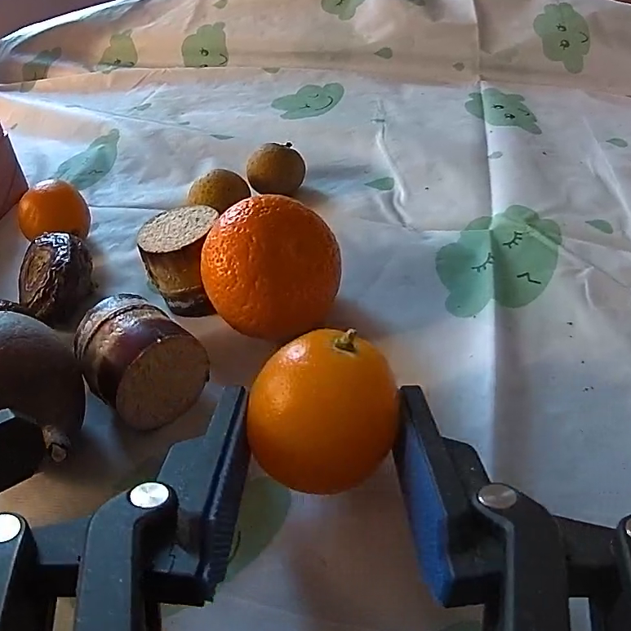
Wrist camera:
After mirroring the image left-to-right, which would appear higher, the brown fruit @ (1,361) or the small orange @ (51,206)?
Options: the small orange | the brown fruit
the small orange
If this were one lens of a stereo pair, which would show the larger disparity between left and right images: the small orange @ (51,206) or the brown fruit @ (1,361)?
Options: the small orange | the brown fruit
the brown fruit
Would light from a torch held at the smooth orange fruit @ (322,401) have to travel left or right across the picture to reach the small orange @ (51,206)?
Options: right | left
left
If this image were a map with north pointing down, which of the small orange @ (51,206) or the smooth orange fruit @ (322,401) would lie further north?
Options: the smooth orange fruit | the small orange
the smooth orange fruit
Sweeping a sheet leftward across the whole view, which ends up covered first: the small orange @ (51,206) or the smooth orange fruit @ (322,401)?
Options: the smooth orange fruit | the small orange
the smooth orange fruit
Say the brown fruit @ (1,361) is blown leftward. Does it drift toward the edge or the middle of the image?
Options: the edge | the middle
the edge
